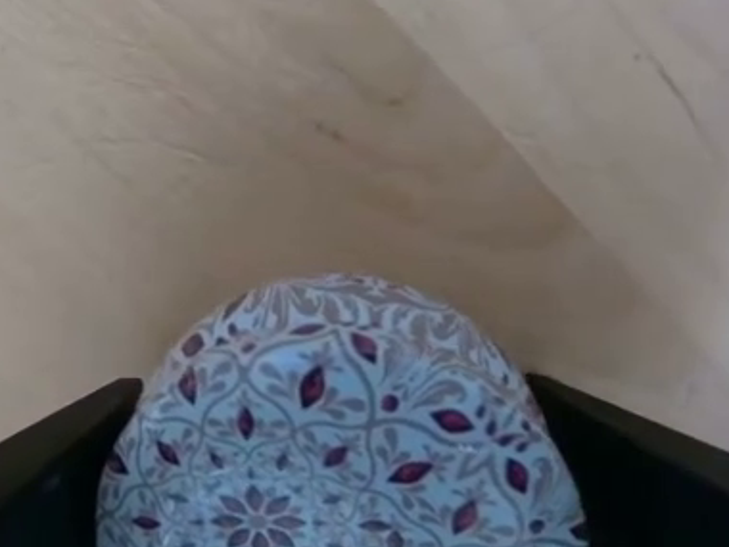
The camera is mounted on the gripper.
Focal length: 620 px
Give the depth of the round patterned tin at pixel (342, 465) relative to the camera. I need it in centimetres.
=> 7.4 cm
I need to know: is point (557, 346) nearer the camera than point (206, 538) is? Reply YES or NO.
=> NO
Roughly how much farther back than point (334, 375) is point (676, 29)? I need it in centimetres.
=> 2.5 cm
Quick one: depth of point (591, 139)? I need it in centimetres.
=> 10.1 cm
